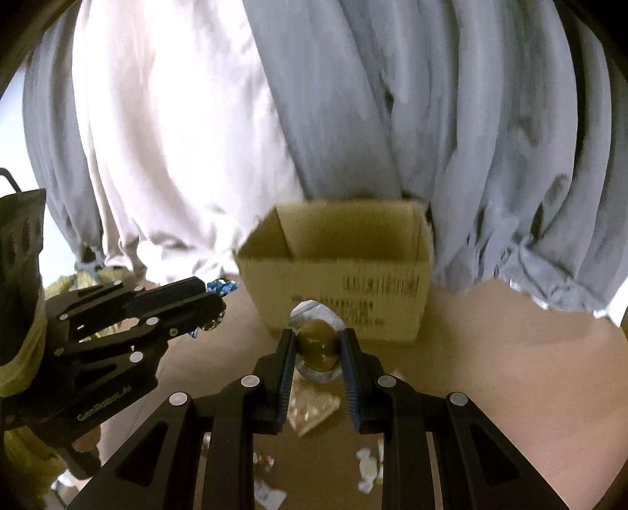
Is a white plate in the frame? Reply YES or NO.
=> NO
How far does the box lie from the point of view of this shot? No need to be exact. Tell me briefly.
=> The box is at a depth of 416 millimetres.
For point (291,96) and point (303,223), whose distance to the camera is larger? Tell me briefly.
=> Comparing point (303,223) and point (291,96), the more distant object is point (303,223).
